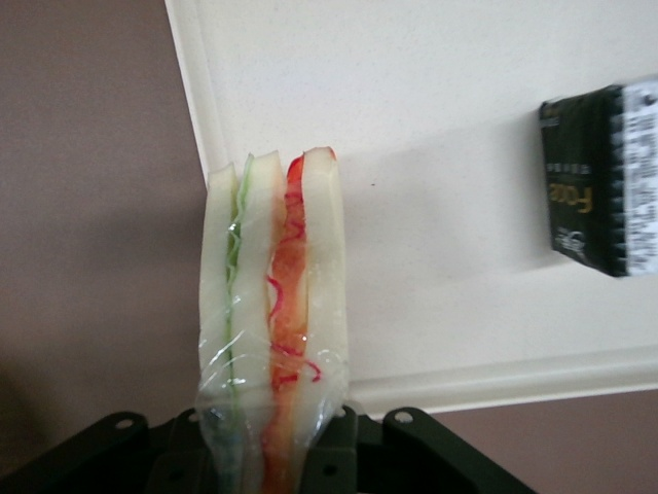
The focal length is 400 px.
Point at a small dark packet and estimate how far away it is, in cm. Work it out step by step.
Pixel: (599, 134)
Edge pixels: (598, 91), (598, 269)
Span in the image = 269 − 91 = 178 px
Actual span ≈ 7.0 cm
Depth = focal length × actual span / span in the image = 400 × 7.0 / 178 = 15.7 cm
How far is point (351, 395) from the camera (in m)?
0.234
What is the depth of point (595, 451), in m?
0.237
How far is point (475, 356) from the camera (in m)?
0.226
